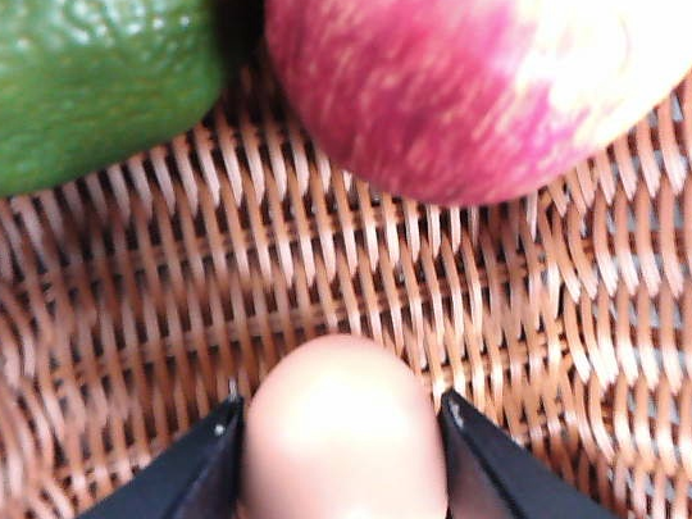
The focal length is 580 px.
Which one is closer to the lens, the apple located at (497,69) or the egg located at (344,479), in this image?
The apple
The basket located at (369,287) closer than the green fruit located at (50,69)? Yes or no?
No
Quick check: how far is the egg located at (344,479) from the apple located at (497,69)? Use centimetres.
Roughly 7.4 centimetres
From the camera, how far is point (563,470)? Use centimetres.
Roughly 15.4 centimetres
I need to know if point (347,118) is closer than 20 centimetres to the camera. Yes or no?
Yes
